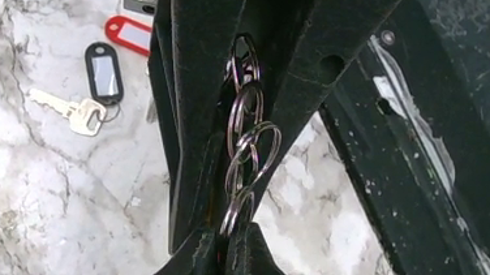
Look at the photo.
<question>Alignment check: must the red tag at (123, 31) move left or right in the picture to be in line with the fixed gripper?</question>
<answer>Right</answer>
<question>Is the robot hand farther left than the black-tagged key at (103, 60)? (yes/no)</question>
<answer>No</answer>
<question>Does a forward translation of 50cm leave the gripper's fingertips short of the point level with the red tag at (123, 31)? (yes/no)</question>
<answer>No</answer>
